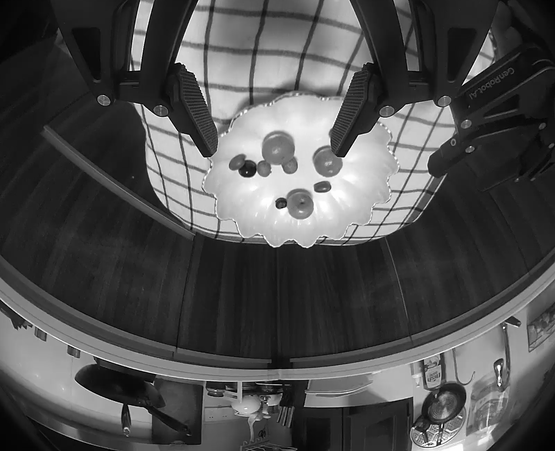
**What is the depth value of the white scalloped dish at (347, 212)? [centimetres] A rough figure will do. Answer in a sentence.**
The white scalloped dish at (347, 212) lies at roughly 38 centimeters from the camera.

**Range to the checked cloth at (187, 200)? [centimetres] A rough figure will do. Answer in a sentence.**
Looking through the camera, the checked cloth at (187, 200) is about 40 centimeters away.

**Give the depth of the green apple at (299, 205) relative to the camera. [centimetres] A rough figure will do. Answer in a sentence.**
The camera sees the green apple at (299, 205) at a depth of 36 centimeters.

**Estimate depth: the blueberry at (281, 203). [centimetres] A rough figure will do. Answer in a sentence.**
From where the picture was taken, the blueberry at (281, 203) is about 39 centimeters away.

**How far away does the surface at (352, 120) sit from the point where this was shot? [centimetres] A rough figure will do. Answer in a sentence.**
The estimated depth of the surface at (352, 120) from the camera is 9 centimeters.

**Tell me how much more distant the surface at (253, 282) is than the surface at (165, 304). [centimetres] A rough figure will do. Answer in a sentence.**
The depth of the surface at (253, 282) minus the depth of the surface at (165, 304) comes out to 29 centimeters.

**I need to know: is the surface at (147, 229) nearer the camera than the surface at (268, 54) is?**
No

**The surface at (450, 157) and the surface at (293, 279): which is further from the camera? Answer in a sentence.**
Of the two, the surface at (450, 157) and the surface at (293, 279), the farther is the surface at (293, 279).

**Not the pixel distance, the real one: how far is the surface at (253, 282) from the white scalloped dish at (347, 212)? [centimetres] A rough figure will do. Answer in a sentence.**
A straight line from the surface at (253, 282) to the white scalloped dish at (347, 212) would be 47 centimeters long.

